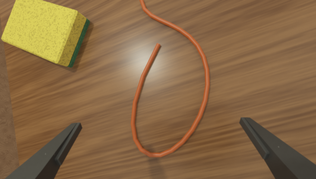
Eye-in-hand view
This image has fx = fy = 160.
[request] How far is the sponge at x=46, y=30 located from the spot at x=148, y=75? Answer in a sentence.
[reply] It comes to 5.4 inches.
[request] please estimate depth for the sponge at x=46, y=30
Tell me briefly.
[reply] Close to 7.5 inches.
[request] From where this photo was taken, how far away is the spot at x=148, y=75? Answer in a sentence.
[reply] It's 7.1 inches away.
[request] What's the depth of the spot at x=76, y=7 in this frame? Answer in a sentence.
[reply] Its depth is about 8.4 inches.
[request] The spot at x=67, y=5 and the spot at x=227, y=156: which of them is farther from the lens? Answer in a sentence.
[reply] The farther one is the spot at x=67, y=5.
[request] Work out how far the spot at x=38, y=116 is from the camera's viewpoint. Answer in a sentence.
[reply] I'd say 8.4 inches.
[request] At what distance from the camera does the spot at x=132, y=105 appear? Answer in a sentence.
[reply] That's 7.1 inches.
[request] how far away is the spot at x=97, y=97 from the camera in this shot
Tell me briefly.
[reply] Depth: 7.6 inches.
